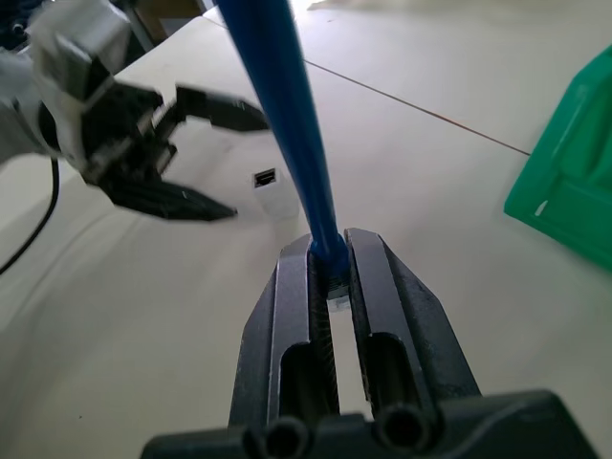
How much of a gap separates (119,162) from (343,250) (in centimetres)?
19.7

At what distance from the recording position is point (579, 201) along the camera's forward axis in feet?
0.593

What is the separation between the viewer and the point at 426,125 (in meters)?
0.284

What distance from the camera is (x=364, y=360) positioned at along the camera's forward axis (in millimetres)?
66

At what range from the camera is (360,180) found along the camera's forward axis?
26.3 centimetres

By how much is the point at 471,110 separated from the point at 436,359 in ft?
0.884

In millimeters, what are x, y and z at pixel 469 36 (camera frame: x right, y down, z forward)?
(155, -176, 342)

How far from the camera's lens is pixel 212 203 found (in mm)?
221

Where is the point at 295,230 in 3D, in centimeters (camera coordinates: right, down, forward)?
(-0.4, 0.1, 25.4)

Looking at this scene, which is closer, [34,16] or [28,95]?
[34,16]

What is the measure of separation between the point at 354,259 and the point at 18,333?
292mm

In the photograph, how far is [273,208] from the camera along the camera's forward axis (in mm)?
255

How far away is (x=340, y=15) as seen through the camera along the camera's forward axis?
0.436 m

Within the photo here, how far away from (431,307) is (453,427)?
23 mm

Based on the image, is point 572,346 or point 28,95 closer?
point 572,346

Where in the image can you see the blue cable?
(288, 115)

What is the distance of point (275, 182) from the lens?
0.238 meters

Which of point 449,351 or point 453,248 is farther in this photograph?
point 453,248
